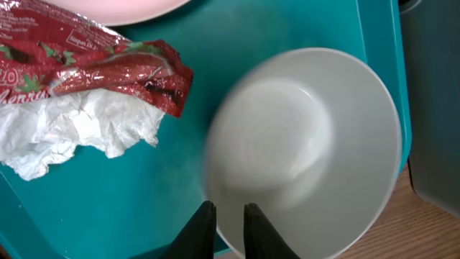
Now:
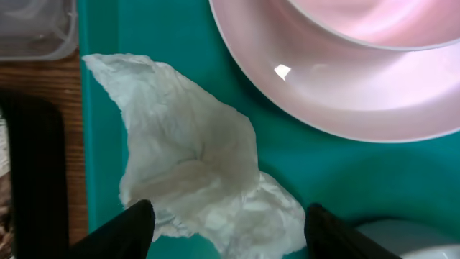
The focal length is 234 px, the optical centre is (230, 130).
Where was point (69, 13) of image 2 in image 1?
out of view
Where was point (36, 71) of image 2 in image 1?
out of view
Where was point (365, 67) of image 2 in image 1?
out of view
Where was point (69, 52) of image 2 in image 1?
out of view
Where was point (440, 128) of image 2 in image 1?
out of view
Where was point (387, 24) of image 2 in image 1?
out of view
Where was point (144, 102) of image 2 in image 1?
out of view
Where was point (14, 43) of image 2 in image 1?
out of view
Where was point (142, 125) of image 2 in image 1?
out of view
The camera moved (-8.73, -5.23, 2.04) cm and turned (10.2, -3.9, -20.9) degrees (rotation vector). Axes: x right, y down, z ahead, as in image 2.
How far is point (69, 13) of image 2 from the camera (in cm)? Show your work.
In image 1: out of view, so can't triangulate
Depth ~ 13.6 cm
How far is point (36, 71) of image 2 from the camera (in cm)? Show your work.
In image 1: out of view, so can't triangulate
Depth ~ 14.8 cm
